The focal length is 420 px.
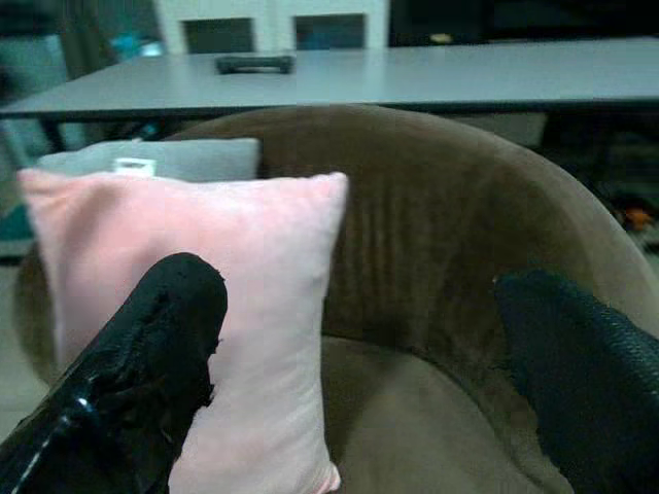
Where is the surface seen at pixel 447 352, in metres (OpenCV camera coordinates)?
(0.178, 0.163, 0.631)

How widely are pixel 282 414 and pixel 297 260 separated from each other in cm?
16.3

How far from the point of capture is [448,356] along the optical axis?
631 millimetres

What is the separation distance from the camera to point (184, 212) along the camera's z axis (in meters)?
0.378

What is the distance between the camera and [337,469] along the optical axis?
51.8 centimetres

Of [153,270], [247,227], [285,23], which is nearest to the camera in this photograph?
[153,270]

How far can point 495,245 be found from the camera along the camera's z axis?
0.558m

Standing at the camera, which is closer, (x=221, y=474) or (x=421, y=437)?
(x=221, y=474)

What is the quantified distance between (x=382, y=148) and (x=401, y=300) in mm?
240

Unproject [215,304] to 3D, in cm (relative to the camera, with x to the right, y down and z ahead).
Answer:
(-2.6, 1.4, 9.7)

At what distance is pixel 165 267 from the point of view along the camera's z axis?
0.088 meters

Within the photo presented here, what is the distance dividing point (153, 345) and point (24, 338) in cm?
67.6

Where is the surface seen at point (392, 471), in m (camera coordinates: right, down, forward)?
(0.078, 0.280, 0.514)

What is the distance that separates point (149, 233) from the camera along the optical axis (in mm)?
368

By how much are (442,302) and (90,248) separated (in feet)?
1.517

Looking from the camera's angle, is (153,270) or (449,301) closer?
(153,270)

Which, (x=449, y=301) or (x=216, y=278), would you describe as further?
(x=449, y=301)

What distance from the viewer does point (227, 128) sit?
0.744 m

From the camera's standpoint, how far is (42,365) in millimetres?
598

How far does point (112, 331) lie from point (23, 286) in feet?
2.232

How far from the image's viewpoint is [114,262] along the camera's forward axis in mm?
364

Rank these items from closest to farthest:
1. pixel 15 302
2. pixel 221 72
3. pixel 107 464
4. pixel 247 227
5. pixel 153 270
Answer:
1. pixel 107 464
2. pixel 153 270
3. pixel 247 227
4. pixel 15 302
5. pixel 221 72
